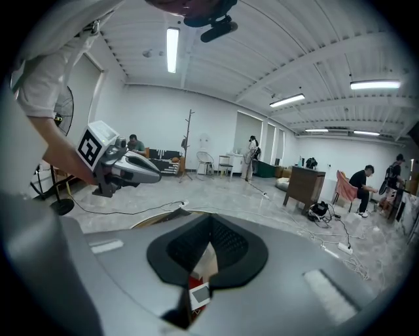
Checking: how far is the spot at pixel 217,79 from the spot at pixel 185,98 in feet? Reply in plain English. Around 3.9 feet.
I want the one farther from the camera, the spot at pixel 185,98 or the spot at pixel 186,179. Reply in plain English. I'd go with the spot at pixel 185,98.
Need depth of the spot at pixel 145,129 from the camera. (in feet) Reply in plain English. It's 8.9 feet away.
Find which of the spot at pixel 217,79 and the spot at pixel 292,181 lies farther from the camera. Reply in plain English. I'd go with the spot at pixel 217,79.
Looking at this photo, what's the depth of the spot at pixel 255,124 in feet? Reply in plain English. Its depth is about 12.9 feet.
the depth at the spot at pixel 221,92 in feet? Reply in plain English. It's about 9.8 feet away.
